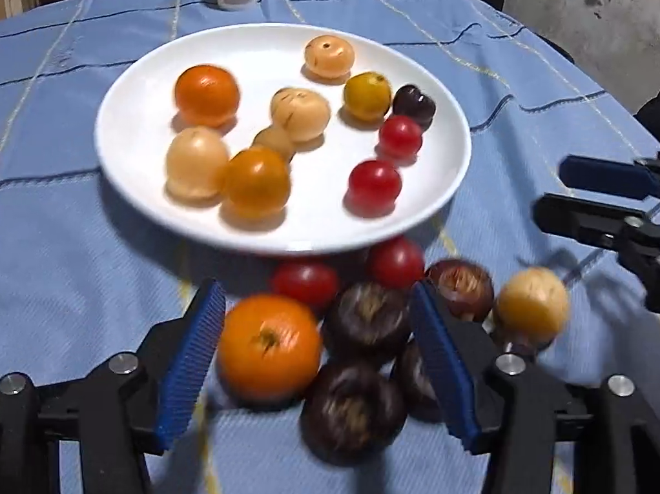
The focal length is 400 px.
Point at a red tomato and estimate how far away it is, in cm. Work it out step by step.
Position in the image: (394, 263)
Opposite edges: (369, 275), (423, 255)
Apparent span = sqrt((423 - 369)**2 + (275 - 255)**2) = 58 px
Actual span ~ 3.0 cm
Depth = focal length * actual span / apparent span = 400 * 3.0 / 58 = 20.7 cm
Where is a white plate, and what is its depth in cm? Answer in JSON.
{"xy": [262, 56], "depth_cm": 34.5}
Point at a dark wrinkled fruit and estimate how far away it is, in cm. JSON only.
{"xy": [352, 417], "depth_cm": 14.0}
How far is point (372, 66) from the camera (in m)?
0.341
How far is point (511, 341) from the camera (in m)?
0.165
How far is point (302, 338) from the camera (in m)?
0.149
